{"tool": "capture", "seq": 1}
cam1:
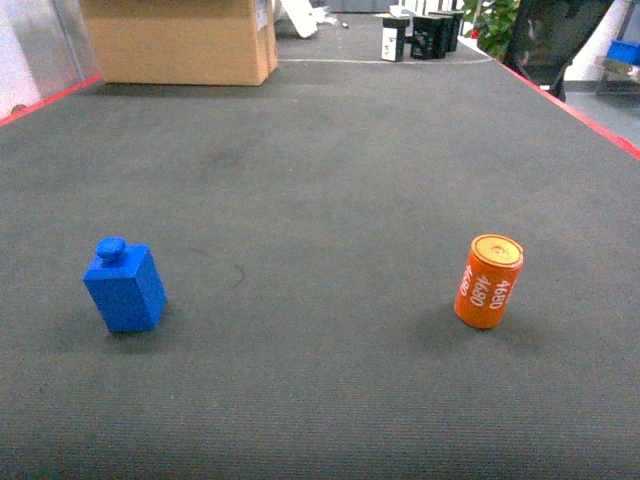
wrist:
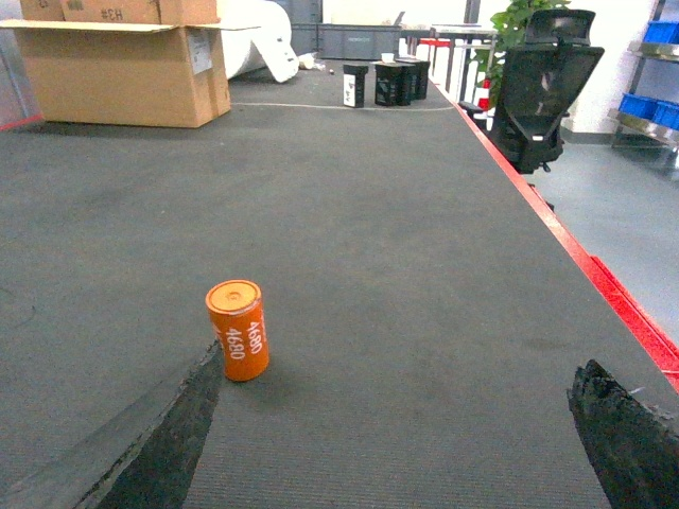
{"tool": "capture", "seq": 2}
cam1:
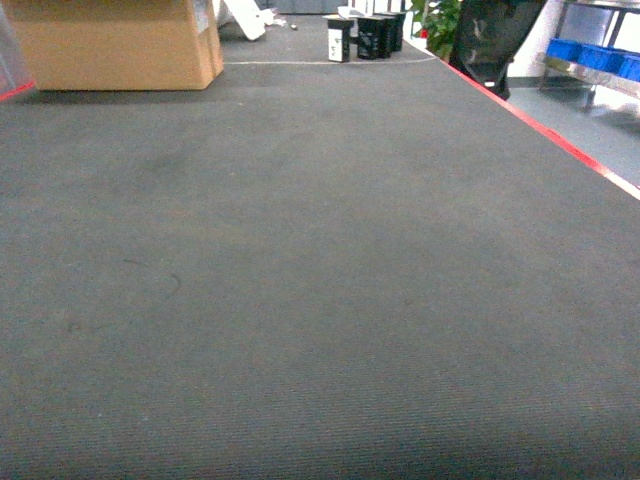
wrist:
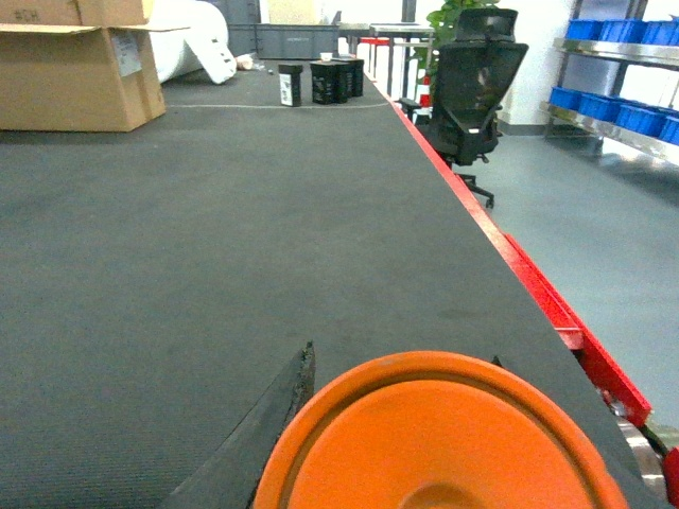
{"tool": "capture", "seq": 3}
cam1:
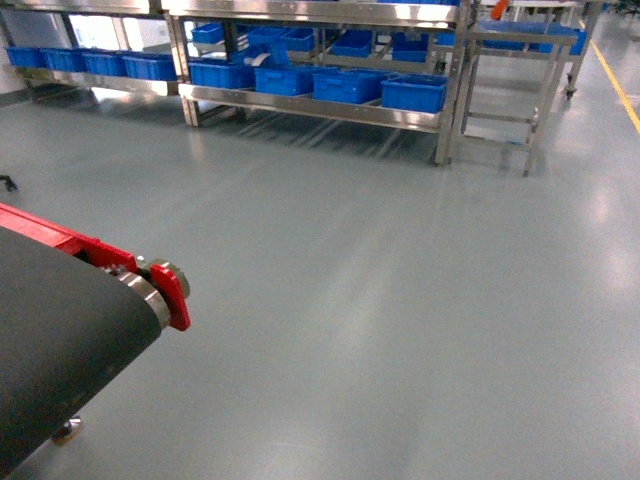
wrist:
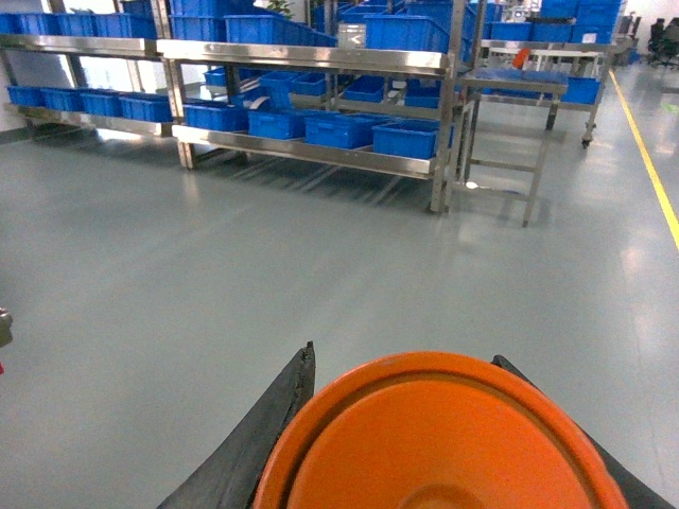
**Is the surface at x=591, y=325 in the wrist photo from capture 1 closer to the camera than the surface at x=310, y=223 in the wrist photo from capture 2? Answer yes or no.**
yes

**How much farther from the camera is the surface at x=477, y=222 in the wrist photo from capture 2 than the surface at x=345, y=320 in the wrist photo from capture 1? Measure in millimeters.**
235

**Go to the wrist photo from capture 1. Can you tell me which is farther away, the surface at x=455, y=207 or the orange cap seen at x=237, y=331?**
surface at x=455, y=207

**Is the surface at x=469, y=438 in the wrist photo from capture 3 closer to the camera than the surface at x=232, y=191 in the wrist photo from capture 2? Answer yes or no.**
yes

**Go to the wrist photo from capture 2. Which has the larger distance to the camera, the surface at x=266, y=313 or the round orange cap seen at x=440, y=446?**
surface at x=266, y=313

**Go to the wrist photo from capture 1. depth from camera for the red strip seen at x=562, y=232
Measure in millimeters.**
657

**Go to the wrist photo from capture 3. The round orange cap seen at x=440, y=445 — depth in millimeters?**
66

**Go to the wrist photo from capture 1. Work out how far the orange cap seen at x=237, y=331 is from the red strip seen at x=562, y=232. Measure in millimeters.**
532

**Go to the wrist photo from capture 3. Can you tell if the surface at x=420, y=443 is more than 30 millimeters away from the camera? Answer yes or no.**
yes

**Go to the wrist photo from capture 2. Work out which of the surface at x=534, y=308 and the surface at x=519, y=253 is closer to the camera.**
surface at x=534, y=308

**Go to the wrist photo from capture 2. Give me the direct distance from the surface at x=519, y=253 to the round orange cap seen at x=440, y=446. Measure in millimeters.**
588

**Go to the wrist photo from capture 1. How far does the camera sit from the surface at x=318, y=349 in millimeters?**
419

